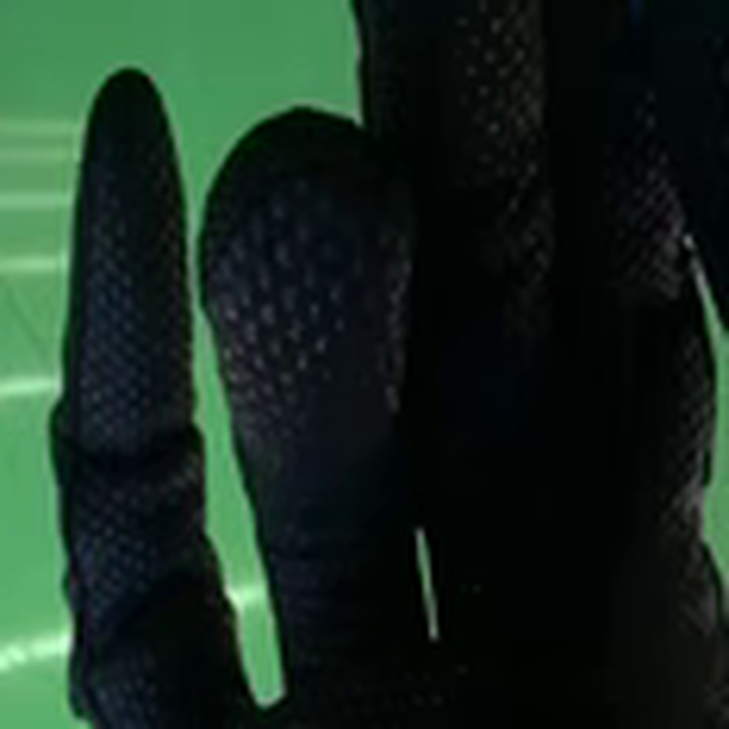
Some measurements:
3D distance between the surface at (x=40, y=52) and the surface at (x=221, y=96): 0.165 m
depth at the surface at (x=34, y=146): 0.685 m
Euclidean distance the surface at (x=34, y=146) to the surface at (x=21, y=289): 0.078 m
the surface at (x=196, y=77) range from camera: 0.730 m
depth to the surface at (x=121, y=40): 0.698 m
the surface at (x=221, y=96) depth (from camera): 0.741 m
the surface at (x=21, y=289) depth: 0.699 m
